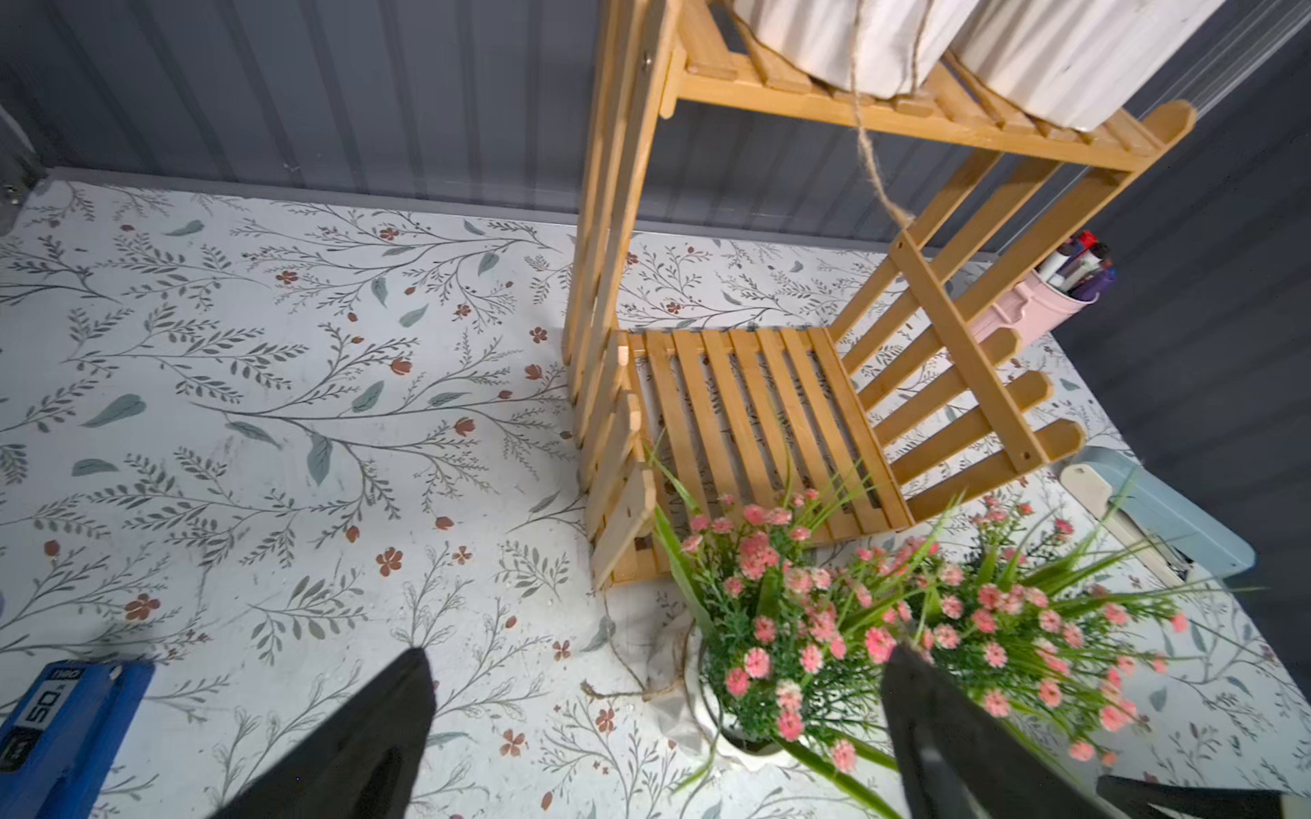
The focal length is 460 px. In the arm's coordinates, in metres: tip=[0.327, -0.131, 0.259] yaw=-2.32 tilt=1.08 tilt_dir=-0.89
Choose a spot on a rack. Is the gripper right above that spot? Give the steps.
Rack: at (799, 433)
Where the gripper would land: (559, 714)
Error right in the picture ~ 0.196 m
Error up in the picture ~ 0.207 m
Picture right, in the arm's axes = (cos(yaw), sin(yaw)) = (cos(-2.32), sin(-2.32)) = (-0.681, -0.732)
Picture up, in the arm's axes = (-sin(yaw), cos(yaw)) = (0.732, -0.681)
Move = error right * picture right + error up * picture up = 0.196 * (-0.681, -0.732) + 0.207 * (0.732, -0.681) = (0.018, -0.284) m
Target = tip + move = (0.327, -0.131) + (0.018, -0.284) = (0.345, -0.415) m
Distance to move = sqrt(0.018**2 + (-0.284)**2) = 0.285 m
Lined up (within 0.02 m)? 0.285 >= 0.02, so no
